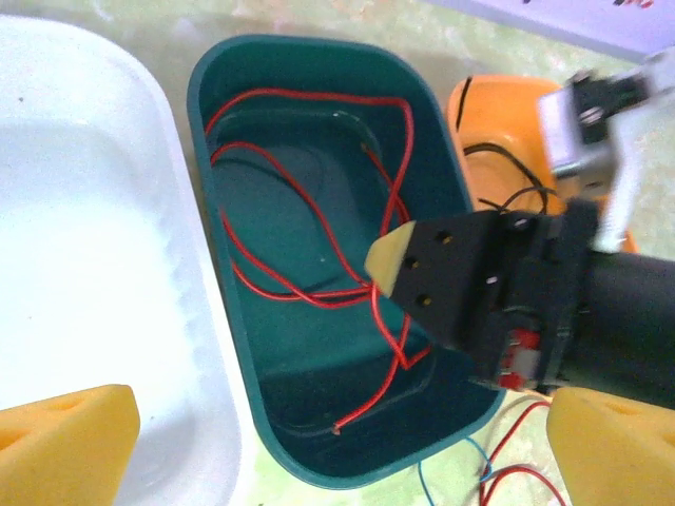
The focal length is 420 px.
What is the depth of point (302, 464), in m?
0.188
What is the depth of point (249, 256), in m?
0.260
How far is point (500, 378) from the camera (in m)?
0.132
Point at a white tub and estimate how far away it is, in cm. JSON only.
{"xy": [111, 299], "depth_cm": 22.3}
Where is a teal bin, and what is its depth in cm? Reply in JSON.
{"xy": [312, 363], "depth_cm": 26.3}
